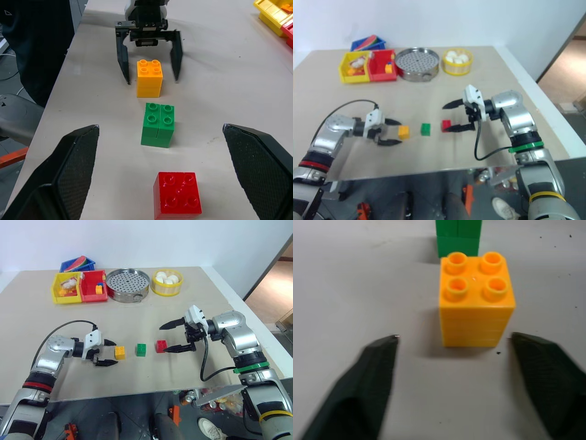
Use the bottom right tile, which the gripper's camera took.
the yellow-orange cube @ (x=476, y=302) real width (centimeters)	3.3
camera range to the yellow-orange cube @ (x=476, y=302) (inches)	3.1
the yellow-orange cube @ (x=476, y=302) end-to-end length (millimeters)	48
